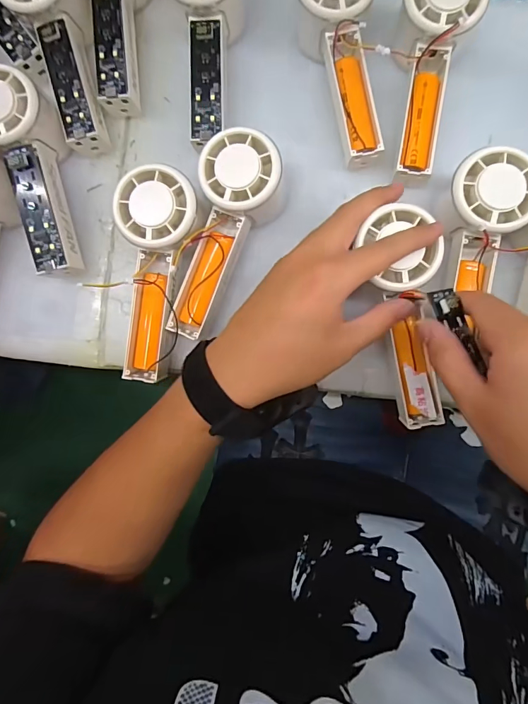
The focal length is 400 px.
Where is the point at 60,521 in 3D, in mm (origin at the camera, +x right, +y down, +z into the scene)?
(-143, 117, 307)

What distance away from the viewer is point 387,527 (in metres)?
0.359

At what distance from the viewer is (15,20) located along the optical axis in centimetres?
30.4

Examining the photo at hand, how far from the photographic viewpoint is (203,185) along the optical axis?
0.269 meters

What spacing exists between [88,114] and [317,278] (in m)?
0.232

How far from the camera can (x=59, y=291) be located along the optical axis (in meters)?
0.338

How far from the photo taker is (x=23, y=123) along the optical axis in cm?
28.1

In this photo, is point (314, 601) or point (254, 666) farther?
point (314, 601)

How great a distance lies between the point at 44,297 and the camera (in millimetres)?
340

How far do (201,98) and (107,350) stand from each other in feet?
0.697

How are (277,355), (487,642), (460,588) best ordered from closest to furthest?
(277,355), (487,642), (460,588)

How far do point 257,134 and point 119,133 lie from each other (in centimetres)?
14.6

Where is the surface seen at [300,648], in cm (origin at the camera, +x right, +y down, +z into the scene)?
(2.5, 18.6, 27.7)

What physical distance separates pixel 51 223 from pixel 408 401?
29.1cm

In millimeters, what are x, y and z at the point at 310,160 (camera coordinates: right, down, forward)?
(39, -159, 315)

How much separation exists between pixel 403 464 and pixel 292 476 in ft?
0.416

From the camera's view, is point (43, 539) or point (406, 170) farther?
point (43, 539)

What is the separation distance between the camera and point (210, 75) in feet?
0.946

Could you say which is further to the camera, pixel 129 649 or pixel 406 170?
pixel 406 170

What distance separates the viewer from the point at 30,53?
308 millimetres

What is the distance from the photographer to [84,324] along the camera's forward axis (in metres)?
0.338

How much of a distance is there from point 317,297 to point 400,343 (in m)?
0.085

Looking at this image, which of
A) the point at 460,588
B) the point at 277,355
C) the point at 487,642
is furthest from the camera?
the point at 460,588
